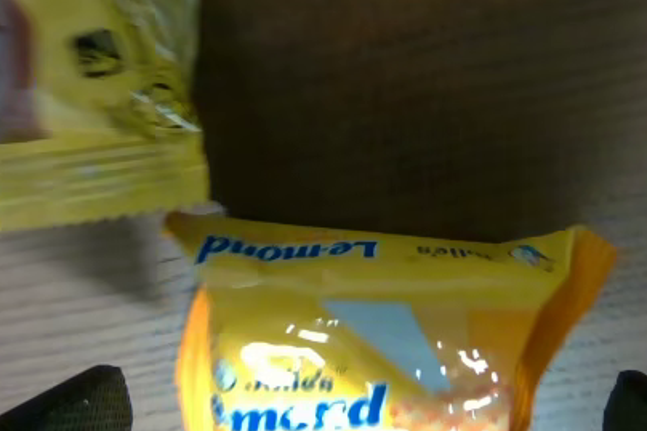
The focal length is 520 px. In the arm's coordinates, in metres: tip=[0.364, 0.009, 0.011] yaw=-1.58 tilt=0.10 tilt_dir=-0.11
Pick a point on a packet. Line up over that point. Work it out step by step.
Packet: pixel (372, 340)
Going straight down, the gripper lands at: (358, 396)
Offset right in the picture ≈ 0.003 m
Offset up in the picture ≈ 0.014 m
Picture right, in the arm's axes = (cos(yaw), sin(yaw)) = (cos(-1.58), sin(-1.58)) = (-0.009, -1.000)
Picture up, in the arm's axes = (-sin(yaw), cos(yaw)) = (1.000, -0.009)
Move = offset right × picture right + offset up × picture up = 0.003 × (-0.009, -1.000) + 0.014 × (1.000, -0.009) = (0.014, -0.003) m
Goal = tip + move = (0.364, 0.009) + (0.014, -0.003) = (0.378, 0.006) m
Distance to move = √(0.014² + (-0.003)²) = 0.014 m
Already lined up (within 0.02 m)? 0.014 < 0.02, so yes
